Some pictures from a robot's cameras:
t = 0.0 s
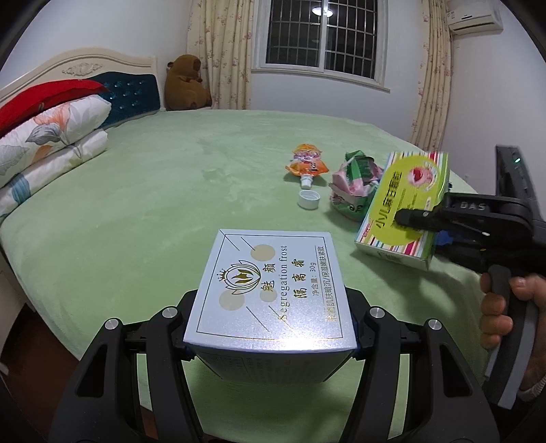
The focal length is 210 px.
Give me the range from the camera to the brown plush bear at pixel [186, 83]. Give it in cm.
166.6
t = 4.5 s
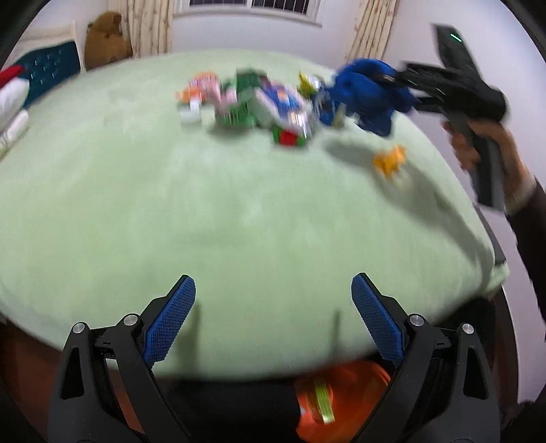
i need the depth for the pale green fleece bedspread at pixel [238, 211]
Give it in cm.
18.7
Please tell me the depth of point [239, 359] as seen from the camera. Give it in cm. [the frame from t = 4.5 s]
11.5
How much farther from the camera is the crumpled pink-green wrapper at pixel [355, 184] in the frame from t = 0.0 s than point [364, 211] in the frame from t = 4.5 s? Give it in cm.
4.5
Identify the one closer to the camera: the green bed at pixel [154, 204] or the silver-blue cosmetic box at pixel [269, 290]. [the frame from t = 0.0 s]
silver-blue cosmetic box
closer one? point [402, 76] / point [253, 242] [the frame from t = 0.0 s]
point [253, 242]
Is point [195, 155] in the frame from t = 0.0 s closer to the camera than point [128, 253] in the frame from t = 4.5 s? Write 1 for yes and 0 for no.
0
